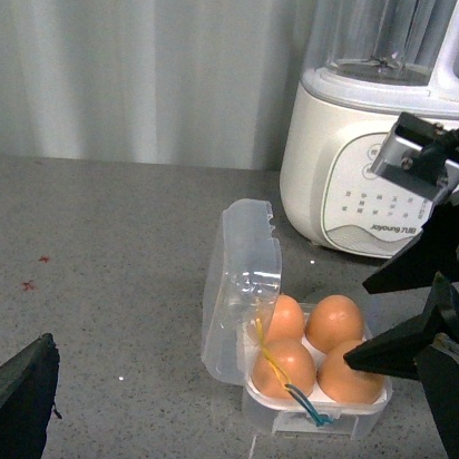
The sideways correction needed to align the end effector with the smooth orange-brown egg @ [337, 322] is 0.090 meters to the right.
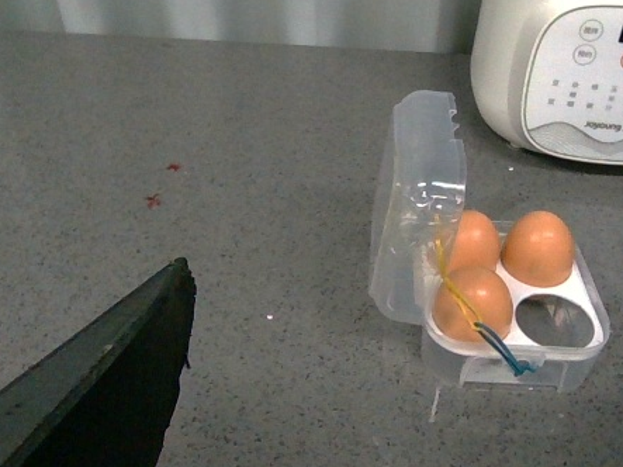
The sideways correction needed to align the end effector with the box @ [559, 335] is 0.093 meters to the right.
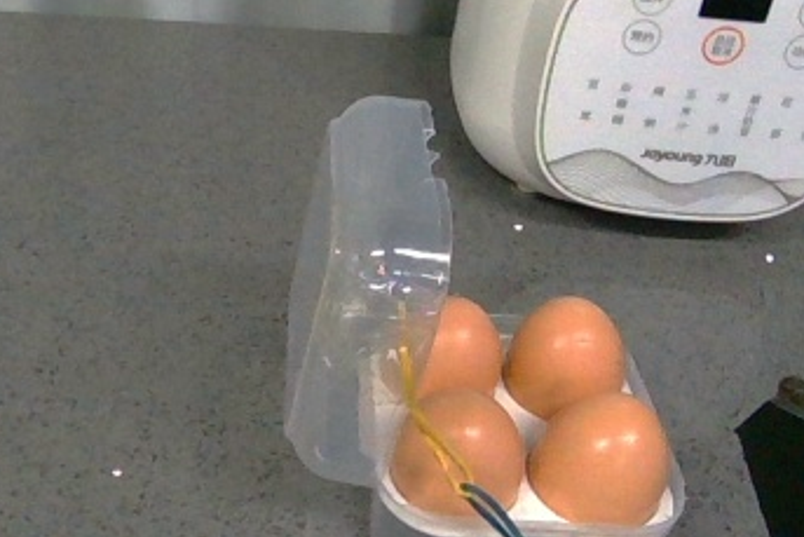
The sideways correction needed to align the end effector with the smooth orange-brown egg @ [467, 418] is 0.048 meters to the right.
